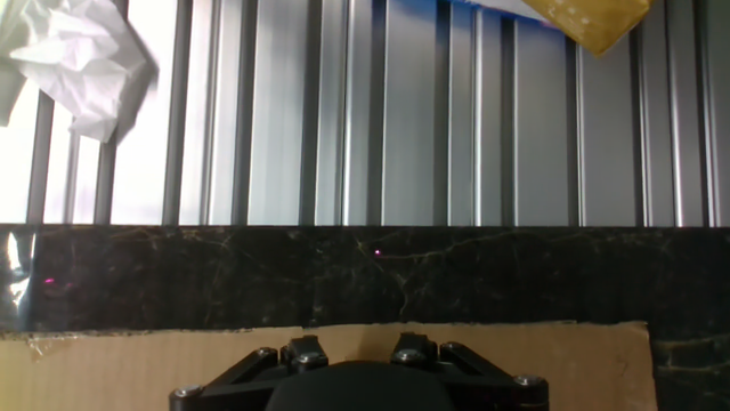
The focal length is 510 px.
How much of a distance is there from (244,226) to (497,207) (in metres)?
0.151

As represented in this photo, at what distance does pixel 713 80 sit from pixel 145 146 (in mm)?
348

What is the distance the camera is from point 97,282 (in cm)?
29.8

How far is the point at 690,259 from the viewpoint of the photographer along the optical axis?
304 mm

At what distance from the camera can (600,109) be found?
1.036 feet

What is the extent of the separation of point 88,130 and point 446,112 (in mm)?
211

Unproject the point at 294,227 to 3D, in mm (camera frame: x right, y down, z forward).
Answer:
(-43, 16, 304)

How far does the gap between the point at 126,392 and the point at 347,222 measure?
0.505 feet

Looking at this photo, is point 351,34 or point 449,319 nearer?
point 449,319

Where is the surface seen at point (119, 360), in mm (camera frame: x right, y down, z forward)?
(-139, 89, 288)

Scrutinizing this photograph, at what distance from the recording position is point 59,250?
0.985 feet

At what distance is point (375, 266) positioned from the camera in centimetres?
30.1

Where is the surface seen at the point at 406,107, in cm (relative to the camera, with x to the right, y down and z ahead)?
(2.3, -5.7, 31.4)

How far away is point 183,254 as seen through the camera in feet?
0.987

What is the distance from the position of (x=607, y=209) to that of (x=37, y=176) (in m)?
0.339

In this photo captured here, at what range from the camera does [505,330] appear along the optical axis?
0.294 metres

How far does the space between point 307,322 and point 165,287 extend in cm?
8.4

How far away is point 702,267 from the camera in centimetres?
30.4

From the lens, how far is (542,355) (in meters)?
0.292
